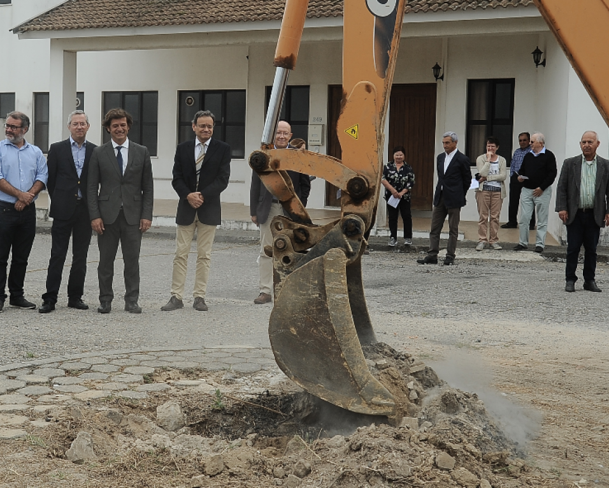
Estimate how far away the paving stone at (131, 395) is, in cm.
556.8
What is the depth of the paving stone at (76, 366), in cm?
628.9
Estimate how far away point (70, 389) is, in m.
5.688
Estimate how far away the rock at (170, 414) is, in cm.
498.0
